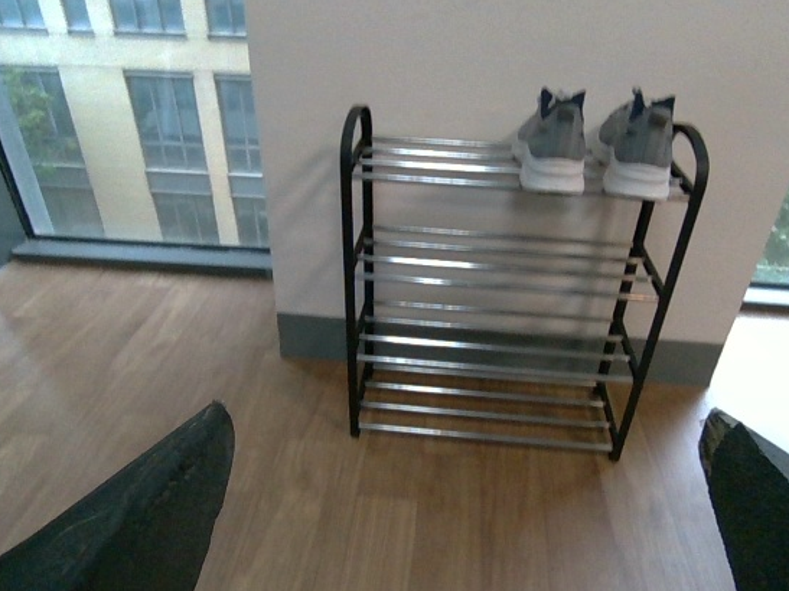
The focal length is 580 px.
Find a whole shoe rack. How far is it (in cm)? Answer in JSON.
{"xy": [442, 365], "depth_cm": 112.9}
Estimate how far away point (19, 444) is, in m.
1.03
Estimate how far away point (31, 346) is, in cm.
126.6
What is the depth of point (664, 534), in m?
0.87
